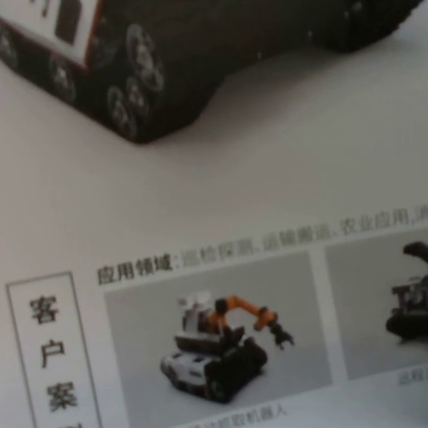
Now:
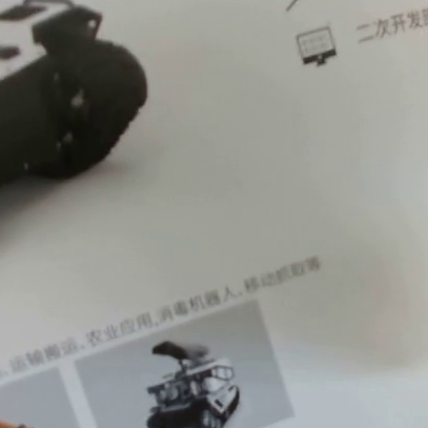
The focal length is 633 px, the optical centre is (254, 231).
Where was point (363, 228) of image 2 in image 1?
out of view
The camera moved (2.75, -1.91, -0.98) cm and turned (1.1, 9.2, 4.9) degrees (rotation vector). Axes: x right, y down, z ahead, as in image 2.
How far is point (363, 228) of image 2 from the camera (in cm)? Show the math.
Match in image 1: out of view, so can't triangulate
Depth ≈ 14.0 cm
